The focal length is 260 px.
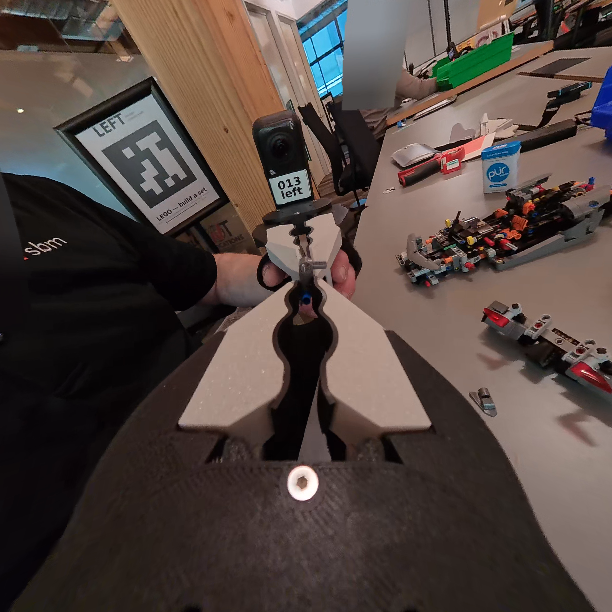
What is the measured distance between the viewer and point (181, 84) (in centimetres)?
52.5

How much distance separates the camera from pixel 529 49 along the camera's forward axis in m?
1.233

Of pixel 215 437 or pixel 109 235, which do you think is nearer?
pixel 215 437

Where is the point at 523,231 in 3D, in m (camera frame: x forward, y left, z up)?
(0.323, -0.274, 0.094)

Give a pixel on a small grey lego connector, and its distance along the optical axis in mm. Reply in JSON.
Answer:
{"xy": [307, 265], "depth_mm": 141}

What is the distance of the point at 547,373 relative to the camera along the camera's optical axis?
21.6 centimetres

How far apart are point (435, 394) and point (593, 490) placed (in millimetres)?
188

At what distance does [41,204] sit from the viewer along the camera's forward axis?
0.287 m

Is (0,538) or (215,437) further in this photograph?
(0,538)

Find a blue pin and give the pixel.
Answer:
[304, 298]

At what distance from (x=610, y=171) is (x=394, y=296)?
1.192 ft

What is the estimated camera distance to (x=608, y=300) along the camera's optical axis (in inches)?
9.42

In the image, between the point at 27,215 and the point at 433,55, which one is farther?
the point at 433,55

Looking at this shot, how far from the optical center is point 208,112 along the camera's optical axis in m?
0.547

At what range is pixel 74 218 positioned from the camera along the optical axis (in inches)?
11.86

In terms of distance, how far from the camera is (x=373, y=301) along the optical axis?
15.12 inches

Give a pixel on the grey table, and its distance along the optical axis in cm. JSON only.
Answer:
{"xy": [414, 331], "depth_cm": 30.8}

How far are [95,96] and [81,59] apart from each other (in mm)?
298

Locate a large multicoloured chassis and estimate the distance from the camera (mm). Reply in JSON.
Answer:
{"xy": [496, 238], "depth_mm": 328}

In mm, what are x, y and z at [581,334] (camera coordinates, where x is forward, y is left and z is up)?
(227, -243, -25)

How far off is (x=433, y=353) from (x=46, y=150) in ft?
9.550
